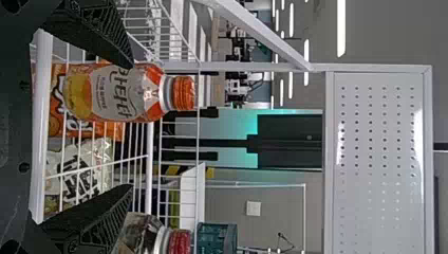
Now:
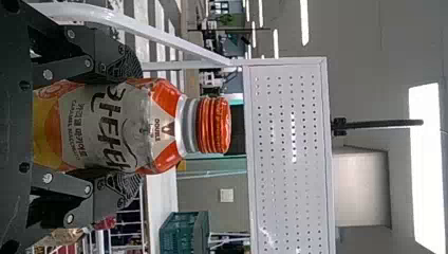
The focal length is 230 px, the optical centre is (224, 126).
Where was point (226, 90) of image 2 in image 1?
[250, 98]
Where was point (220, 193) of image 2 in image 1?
[246, 205]
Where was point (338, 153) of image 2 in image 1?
hidden
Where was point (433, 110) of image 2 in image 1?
out of view
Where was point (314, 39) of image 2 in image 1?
[351, 50]
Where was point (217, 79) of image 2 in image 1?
[242, 87]
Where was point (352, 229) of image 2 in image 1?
out of view
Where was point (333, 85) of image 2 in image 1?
hidden
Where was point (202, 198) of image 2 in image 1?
[228, 209]
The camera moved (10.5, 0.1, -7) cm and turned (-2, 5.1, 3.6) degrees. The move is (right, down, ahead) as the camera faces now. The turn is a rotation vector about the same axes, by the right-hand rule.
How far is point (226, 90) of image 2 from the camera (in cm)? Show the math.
In image 1: (250, 98)
Lens distortion: small
Without the rotation = (250, 98) rotated by (2, -5.1, -3.6) degrees = (227, 89)
Shift in x = 227 − 226 = 1 px, too small to triangulate
Estimated depth ≈ 839.2 cm
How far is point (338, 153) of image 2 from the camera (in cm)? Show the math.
In image 1: hidden, so can't triangulate
Estimated depth ≈ 215.3 cm
